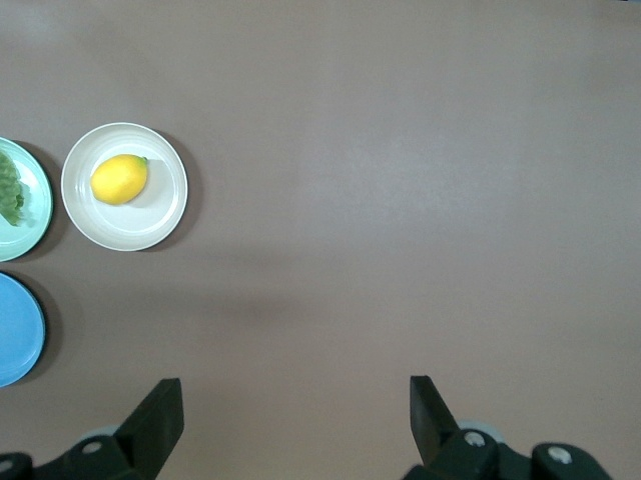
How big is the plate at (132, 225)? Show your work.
Actual size: about 19.8 cm
Edges: (124, 122), (124, 250)
Size in pixels = 250 - 122 = 128 px
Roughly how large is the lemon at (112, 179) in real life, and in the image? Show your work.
Actual size: about 7.9 cm
Edges: (90, 179), (146, 179)
Size in pixels = 146 - 90 = 56 px
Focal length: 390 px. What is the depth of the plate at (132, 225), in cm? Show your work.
Distance from the camera = focal length * actual size / size in pixels = 390 * 19.8 / 128 = 60.3 cm
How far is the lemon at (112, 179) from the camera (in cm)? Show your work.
Distance from the camera = focal length * actual size / size in pixels = 390 * 7.9 / 56 = 55.0 cm
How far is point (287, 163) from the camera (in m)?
0.606
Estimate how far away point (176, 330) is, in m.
0.636
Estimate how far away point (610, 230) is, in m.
0.601
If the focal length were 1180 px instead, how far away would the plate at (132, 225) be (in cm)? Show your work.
Distance from the camera = focal length * actual size / size in pixels = 1180 * 19.8 / 128 = 182.5 cm
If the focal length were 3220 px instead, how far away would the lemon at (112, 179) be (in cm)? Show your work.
Distance from the camera = focal length * actual size / size in pixels = 3220 * 7.9 / 56 = 454.2 cm
